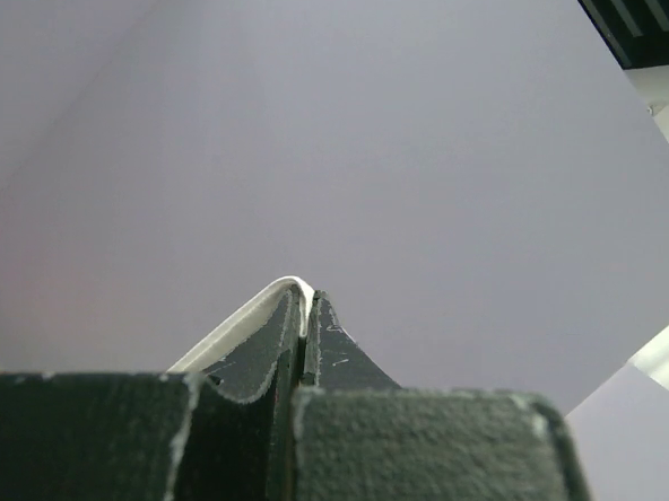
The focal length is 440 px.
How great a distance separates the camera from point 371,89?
755mm

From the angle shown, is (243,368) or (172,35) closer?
(243,368)

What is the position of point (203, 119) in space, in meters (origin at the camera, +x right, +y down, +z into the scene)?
(-0.223, -0.224, 0.746)

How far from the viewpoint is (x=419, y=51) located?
73.9 centimetres

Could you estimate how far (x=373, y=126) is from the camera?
0.776m

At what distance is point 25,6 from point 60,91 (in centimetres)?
23.5

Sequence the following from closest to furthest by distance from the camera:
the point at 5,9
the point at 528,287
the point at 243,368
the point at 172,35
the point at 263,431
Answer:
the point at 263,431 < the point at 243,368 < the point at 5,9 < the point at 172,35 < the point at 528,287

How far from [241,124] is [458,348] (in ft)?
2.046

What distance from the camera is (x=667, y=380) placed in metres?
0.933

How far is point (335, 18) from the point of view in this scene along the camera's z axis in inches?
28.13

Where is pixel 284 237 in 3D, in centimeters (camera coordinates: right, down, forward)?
(-9.4, -2.4, 82.7)

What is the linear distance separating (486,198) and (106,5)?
0.679m

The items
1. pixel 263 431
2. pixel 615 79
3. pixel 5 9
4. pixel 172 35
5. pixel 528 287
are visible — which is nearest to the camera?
pixel 263 431

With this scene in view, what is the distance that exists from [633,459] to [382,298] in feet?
1.931

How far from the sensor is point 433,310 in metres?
0.904

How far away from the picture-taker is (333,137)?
777mm

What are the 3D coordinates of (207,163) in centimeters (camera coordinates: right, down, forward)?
(-22.3, -15.4, 77.0)

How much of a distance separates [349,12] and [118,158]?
459 millimetres

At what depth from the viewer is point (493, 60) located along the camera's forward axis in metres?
0.750

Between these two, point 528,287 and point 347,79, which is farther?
point 528,287

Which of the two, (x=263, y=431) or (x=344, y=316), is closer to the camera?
(x=263, y=431)

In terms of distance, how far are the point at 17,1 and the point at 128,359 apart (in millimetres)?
643

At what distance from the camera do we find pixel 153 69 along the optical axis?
71.3cm
